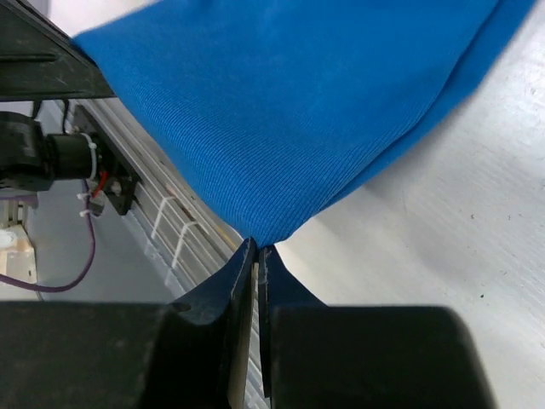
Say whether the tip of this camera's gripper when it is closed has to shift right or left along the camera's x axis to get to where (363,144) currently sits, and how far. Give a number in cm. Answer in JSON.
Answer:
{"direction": "right", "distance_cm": 5.1}

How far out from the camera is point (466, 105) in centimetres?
17.3

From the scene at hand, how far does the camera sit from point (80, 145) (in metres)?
0.44

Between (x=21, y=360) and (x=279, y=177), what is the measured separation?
0.390 feet

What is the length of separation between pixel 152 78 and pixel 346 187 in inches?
4.64

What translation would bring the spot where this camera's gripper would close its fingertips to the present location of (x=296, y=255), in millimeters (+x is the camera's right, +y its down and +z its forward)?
(25, 19, 111)

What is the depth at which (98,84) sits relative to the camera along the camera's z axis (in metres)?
0.21

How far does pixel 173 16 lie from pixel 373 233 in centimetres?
19.2

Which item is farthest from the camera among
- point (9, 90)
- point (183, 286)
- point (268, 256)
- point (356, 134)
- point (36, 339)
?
point (183, 286)

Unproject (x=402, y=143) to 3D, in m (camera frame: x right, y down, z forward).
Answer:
(0.069, -0.035, 0.177)

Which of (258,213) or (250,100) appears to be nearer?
(258,213)

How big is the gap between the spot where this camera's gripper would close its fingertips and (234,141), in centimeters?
5.0

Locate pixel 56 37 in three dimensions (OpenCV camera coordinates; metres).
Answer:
(-0.128, -0.102, 0.195)

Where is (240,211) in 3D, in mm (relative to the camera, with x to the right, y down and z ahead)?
(-13, 1, 139)

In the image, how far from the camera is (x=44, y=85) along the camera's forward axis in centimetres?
20.2

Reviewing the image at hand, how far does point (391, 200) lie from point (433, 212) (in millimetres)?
25

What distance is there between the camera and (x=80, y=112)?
1.647 ft

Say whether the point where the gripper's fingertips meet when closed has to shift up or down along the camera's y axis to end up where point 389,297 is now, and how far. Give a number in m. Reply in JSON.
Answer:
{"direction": "down", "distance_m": 0.040}

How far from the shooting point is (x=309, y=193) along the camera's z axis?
140mm

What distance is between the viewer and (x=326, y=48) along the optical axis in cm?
19.4

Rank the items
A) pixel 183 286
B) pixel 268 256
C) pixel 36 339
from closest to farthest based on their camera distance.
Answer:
pixel 36 339
pixel 268 256
pixel 183 286

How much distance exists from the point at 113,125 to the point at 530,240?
470 mm

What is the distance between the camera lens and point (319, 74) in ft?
0.62

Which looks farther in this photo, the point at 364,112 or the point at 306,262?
the point at 306,262

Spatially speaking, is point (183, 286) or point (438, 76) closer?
point (438, 76)

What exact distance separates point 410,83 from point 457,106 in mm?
28

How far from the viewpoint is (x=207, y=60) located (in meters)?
0.19
